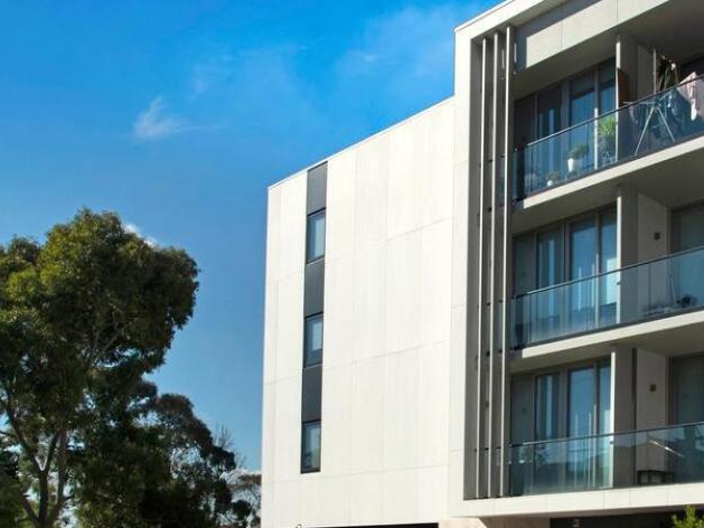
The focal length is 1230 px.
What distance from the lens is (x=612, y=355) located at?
76.9ft

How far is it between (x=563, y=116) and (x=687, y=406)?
6.94 meters

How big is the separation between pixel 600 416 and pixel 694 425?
353 cm

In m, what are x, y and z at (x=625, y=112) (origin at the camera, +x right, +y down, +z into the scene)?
(5.22, -2.90, 23.35)

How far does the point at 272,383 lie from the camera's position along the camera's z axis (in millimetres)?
34435

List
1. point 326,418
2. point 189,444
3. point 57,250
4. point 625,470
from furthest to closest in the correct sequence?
point 189,444
point 57,250
point 326,418
point 625,470

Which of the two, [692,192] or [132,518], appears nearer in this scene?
[692,192]

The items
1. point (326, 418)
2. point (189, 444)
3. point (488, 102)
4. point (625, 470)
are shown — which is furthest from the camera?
point (189, 444)

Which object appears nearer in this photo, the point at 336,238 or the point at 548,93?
the point at 548,93

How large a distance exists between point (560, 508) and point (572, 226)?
6249 millimetres

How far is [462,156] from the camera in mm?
26741

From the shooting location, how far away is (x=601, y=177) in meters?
23.5

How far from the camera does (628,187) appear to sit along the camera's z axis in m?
23.8

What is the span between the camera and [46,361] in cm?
4156

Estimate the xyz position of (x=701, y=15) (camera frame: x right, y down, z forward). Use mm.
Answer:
(6727, -4797, 23504)

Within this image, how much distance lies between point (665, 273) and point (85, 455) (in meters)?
27.1

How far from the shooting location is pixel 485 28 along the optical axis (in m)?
26.6

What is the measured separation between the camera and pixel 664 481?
71.3 feet

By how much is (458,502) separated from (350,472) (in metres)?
5.91

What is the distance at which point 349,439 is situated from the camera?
30.7 metres

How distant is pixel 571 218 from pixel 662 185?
104 inches

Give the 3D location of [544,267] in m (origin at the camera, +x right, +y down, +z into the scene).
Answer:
(4.17, 0.08, 26.45)
